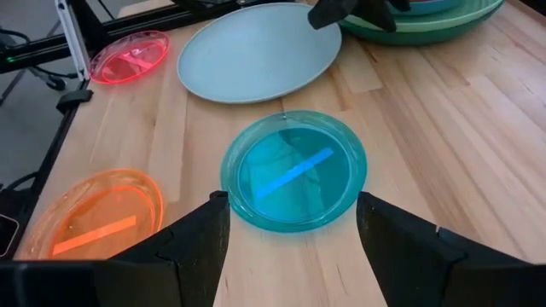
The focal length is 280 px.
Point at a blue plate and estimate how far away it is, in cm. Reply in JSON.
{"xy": [258, 54], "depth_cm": 44.5}
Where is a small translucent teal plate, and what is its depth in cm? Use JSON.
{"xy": [294, 165], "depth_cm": 31.1}
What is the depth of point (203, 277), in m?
0.075
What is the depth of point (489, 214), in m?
0.244
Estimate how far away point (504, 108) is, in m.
0.305
